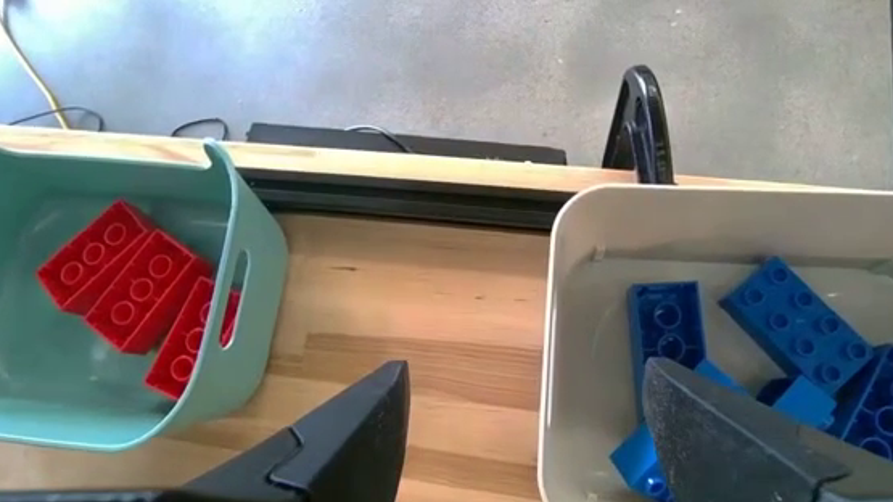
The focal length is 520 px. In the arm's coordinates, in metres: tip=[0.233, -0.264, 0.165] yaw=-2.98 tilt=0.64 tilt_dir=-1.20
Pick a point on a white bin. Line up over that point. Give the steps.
White bin: pixel (885, 250)
Going straight down, the gripper lands at: (548, 403)
Gap right in the picture ~ 0.163 m
Gap up in the picture ~ 0.075 m
Picture right, in the arm's axes = (cos(yaw), sin(yaw)) = (cos(-2.98), sin(-2.98)) = (-0.987, -0.161)
Picture up, in the arm's axes = (-sin(yaw), cos(yaw)) = (0.161, -0.987)
Move = gap right * picture right + gap up * picture up = 0.163 * (-0.987, -0.161) + 0.075 * (0.161, -0.987) = (-0.149, -0.100) m
Goal = tip + move = (0.233, -0.264) + (-0.149, -0.100) = (0.084, -0.364) m
Distance to move = sqrt((-0.149)**2 + (-0.100)**2) = 0.179 m
Already lined up (within 0.02 m)? 0.179 >= 0.02, so no
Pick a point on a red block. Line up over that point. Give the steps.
Red block: pixel (78, 274)
Going straight down, the gripper lands at: (548, 403)
Gap right in the picture ~ -0.270 m
Gap up in the picture ~ 0.076 m
Picture right, in the arm's axes = (cos(yaw), sin(yaw)) = (cos(-2.98), sin(-2.98)) = (-0.987, -0.161)
Picture up, in the arm's axes = (-sin(yaw), cos(yaw)) = (0.161, -0.987)
Move = gap right * picture right + gap up * picture up = -0.270 * (-0.987, -0.161) + 0.076 * (0.161, -0.987) = (0.279, -0.032) m
Goal = tip + move = (0.233, -0.264) + (0.279, -0.032) = (0.512, -0.296) m
Distance to move = sqrt(0.279**2 + (-0.032)**2) = 0.281 m
Already lined up (within 0.02 m)? 0.281 >= 0.02, so no
